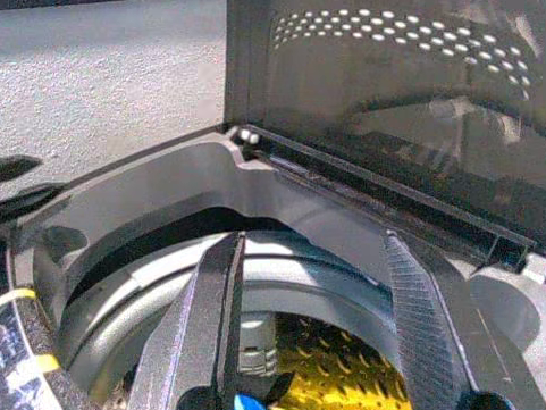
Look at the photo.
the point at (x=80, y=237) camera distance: 46.8 centimetres
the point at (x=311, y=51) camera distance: 45.2 centimetres
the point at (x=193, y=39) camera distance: 63.5 centimetres
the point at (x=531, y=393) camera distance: 6.8 centimetres
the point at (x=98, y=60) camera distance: 57.0 centimetres
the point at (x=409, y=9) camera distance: 36.7 centimetres
